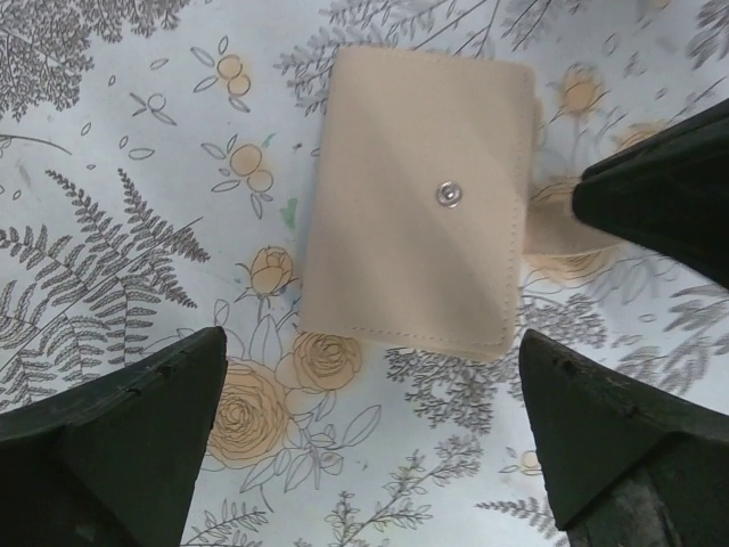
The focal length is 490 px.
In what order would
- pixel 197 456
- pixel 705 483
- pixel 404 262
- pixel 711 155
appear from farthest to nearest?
1. pixel 404 262
2. pixel 197 456
3. pixel 711 155
4. pixel 705 483

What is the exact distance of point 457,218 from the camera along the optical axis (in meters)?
0.176

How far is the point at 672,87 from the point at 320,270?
155mm

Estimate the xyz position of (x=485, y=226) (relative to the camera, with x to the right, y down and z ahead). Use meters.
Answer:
(0.044, -0.017, 0.176)

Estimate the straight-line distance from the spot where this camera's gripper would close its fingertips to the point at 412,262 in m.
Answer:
0.040

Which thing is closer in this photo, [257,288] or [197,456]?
[197,456]

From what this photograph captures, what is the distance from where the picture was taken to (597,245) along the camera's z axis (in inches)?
7.44

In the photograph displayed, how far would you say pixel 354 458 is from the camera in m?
0.190

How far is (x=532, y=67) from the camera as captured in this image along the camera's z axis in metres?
0.189

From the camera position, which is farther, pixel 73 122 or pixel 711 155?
pixel 73 122

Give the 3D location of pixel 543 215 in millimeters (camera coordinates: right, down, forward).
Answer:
(70, -22, 189)

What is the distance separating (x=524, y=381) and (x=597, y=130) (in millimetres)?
109

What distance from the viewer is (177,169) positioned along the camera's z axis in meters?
0.192

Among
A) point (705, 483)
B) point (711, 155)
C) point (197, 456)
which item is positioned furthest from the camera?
point (197, 456)

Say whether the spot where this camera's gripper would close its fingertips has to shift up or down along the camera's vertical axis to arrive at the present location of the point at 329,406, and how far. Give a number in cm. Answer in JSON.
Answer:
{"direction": "down", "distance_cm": 3.1}

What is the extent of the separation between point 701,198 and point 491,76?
3.73 inches

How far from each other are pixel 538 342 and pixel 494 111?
0.092m

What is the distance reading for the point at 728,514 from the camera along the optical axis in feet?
0.194

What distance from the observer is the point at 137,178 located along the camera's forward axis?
0.192 m

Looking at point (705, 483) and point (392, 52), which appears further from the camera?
point (392, 52)

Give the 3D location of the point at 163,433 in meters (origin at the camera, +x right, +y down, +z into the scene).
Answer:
(-0.044, 0.035, 0.106)

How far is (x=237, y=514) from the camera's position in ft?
0.627

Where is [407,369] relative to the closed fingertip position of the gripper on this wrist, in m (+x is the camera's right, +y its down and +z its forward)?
(0.015, 0.017, 0.041)

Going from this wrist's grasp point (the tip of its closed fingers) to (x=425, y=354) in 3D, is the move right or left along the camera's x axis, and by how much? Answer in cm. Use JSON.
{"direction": "right", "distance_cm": 2.2}

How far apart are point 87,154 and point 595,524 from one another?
8.10 inches

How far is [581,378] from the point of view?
0.332ft

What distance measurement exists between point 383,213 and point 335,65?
0.200ft
